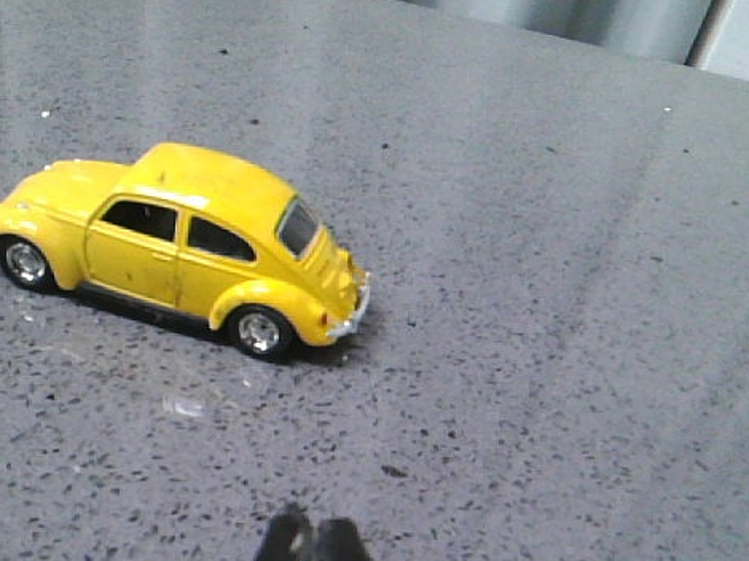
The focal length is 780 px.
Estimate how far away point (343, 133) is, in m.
0.353
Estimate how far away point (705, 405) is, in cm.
23.4
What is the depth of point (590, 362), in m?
0.241
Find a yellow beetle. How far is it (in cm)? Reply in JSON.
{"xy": [192, 230], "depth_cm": 20.6}
